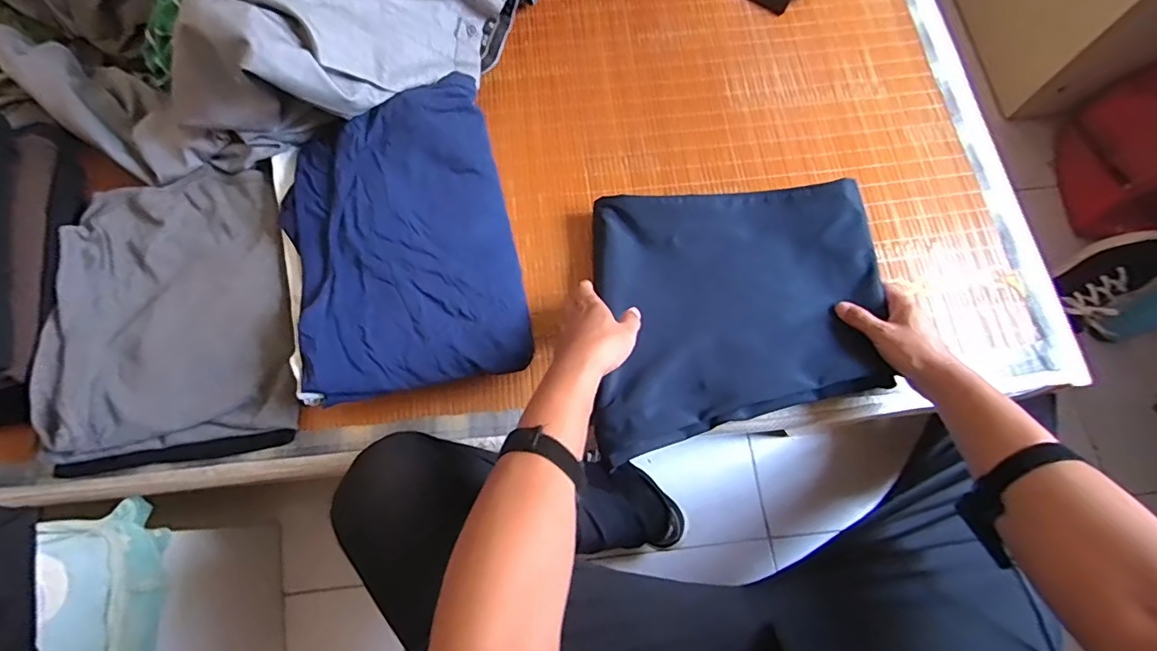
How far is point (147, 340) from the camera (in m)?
0.605
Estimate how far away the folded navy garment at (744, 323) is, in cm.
63.0
